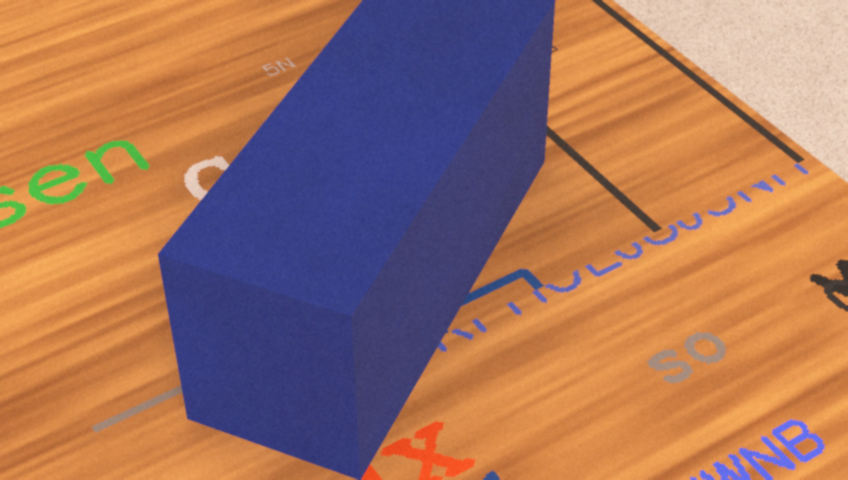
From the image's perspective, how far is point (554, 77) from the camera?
43.9 centimetres

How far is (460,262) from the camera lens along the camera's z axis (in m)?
0.361

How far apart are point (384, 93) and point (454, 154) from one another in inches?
1.06

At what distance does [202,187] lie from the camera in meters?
0.405

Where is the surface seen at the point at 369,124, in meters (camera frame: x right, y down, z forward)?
(-0.012, -0.026, 0.340)

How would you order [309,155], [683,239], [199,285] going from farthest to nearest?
[683,239], [309,155], [199,285]

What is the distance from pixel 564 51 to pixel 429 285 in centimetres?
13.2

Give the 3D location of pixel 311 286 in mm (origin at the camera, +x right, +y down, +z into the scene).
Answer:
(-23, 9, 303)

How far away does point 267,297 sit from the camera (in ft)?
0.999

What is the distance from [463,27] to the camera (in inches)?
14.45

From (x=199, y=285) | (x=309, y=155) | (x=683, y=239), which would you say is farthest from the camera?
(x=683, y=239)

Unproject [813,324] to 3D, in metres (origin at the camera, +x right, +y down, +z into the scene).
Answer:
(0.095, 0.021, 0.368)

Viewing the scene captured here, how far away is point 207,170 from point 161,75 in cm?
4.6

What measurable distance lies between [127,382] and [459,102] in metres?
0.103

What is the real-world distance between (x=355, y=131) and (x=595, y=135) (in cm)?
10.4

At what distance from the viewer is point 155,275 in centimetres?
38.1

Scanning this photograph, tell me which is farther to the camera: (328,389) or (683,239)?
(683,239)

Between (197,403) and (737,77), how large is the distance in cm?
155.7

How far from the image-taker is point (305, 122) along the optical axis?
0.341 m

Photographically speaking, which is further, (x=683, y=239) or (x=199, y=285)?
(x=683, y=239)

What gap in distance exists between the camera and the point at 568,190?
40.4 centimetres

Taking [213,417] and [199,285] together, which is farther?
[213,417]

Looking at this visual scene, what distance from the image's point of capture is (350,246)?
31.2cm
